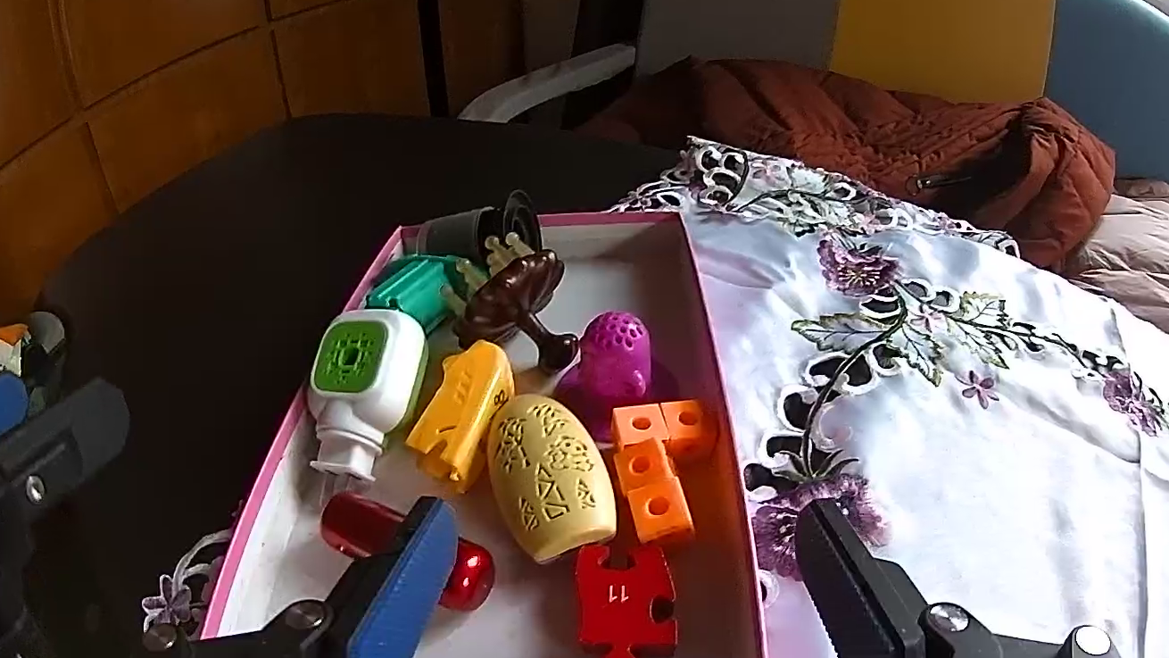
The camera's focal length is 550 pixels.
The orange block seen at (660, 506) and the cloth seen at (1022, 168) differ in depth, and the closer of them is the orange block.
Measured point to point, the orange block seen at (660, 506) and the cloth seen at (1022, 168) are 62.9 cm apart.
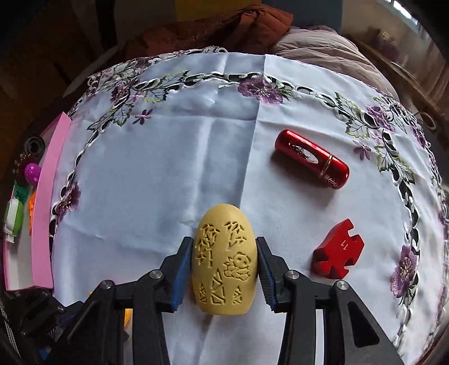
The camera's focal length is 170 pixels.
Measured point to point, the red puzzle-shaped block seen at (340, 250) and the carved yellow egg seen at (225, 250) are 8.7 cm apart.
